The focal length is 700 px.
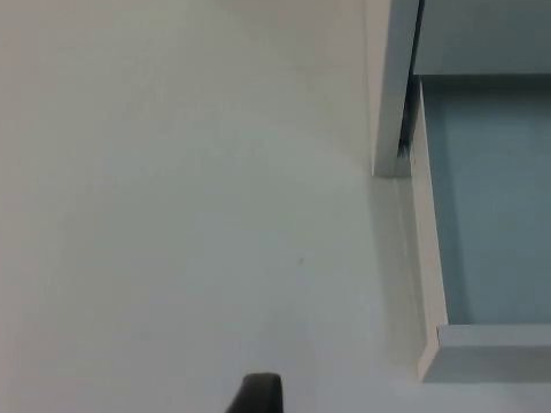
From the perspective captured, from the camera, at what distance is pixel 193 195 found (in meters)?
0.502

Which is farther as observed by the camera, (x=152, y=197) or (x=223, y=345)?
(x=152, y=197)

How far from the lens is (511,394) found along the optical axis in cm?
40.2

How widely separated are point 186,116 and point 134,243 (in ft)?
0.392

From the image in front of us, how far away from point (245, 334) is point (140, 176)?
15.2 centimetres

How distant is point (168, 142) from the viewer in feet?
1.748

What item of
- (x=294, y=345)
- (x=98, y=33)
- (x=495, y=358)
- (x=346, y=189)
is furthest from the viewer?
(x=98, y=33)

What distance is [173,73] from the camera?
0.576m

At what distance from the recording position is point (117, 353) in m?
0.433

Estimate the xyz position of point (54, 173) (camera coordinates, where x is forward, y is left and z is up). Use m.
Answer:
(0.521, 0.160, 0.024)

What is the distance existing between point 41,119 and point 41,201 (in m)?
0.080

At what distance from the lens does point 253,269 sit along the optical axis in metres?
0.463

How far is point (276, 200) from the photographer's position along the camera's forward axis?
0.495m

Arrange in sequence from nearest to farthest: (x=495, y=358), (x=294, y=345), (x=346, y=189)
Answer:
(x=495, y=358), (x=294, y=345), (x=346, y=189)

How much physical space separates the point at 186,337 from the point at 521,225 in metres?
0.230

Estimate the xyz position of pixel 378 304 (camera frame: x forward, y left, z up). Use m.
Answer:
(0.441, -0.065, -0.062)

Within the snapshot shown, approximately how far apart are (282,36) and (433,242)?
0.272m

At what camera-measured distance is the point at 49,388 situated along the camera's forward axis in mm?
422

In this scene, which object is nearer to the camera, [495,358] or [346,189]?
[495,358]

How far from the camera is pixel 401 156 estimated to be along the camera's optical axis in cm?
48.4

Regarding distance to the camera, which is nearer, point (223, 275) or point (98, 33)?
point (223, 275)

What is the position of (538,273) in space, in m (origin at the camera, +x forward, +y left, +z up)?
(0.441, -0.167, -0.043)

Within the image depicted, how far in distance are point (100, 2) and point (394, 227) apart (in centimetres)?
34.3
